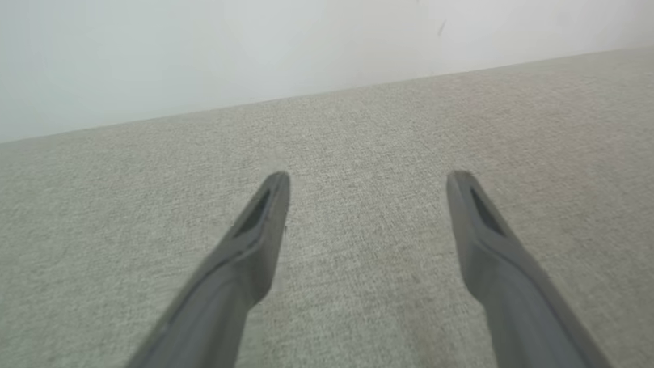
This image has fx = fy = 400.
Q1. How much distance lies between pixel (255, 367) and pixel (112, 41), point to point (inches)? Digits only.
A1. 16.1

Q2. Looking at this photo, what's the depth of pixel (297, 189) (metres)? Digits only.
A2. 0.196

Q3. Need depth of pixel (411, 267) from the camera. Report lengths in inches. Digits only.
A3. 5.8

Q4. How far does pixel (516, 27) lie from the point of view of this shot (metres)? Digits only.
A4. 0.490

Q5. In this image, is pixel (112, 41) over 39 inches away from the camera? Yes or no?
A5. no

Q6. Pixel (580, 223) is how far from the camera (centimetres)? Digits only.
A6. 15.5

